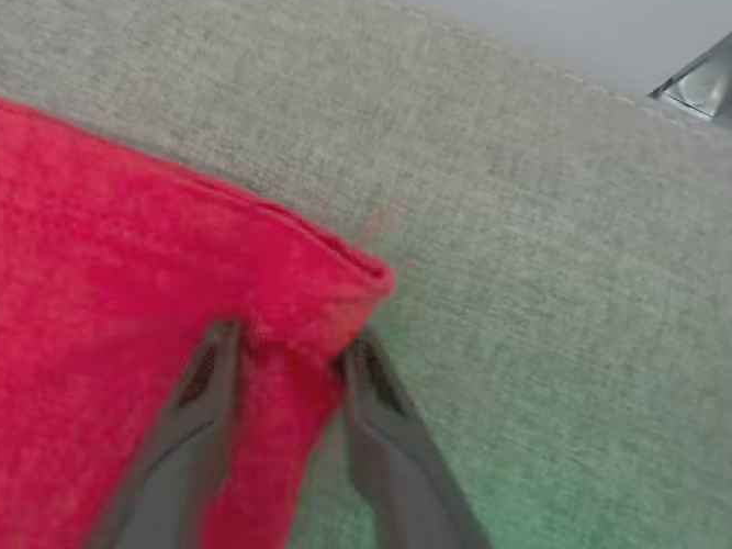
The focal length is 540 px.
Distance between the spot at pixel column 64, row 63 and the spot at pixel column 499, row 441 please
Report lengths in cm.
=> 13.7 centimeters
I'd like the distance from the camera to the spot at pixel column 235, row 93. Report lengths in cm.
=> 12.8 centimeters
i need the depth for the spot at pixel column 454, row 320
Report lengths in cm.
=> 13.3 centimeters
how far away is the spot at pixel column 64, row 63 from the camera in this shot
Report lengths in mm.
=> 120 millimeters
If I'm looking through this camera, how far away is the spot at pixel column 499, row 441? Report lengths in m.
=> 0.131 meters
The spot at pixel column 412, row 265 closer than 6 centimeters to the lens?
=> no
